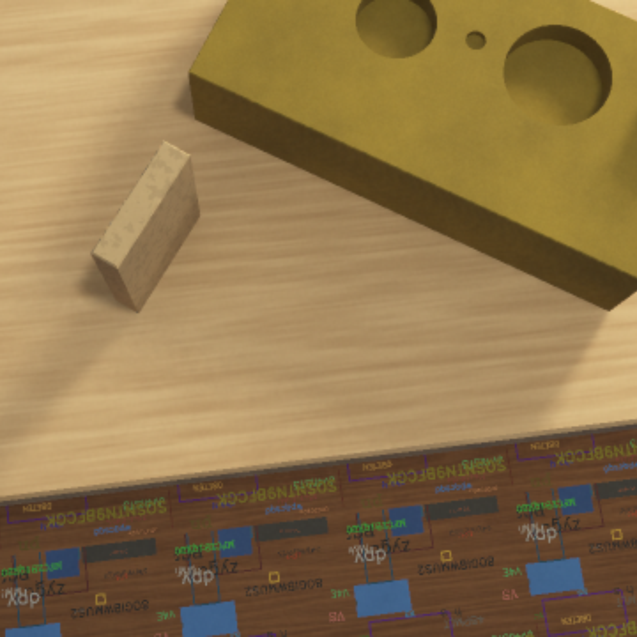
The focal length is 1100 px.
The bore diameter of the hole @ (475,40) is 0.9 cm.
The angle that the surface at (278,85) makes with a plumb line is 90 degrees.
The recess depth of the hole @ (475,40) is 0.3 cm.
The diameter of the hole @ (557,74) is 4.7 cm.
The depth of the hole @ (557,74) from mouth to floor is 1.4 cm.
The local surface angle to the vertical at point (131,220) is 89 degrees.
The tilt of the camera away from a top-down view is 13 degrees.
